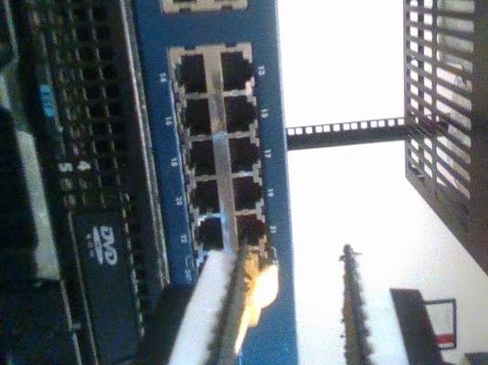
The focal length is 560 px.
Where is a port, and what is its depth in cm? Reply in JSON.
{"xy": [244, 152], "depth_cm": 18.8}
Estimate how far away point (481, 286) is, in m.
2.783
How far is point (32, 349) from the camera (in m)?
0.188
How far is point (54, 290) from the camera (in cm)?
18.2
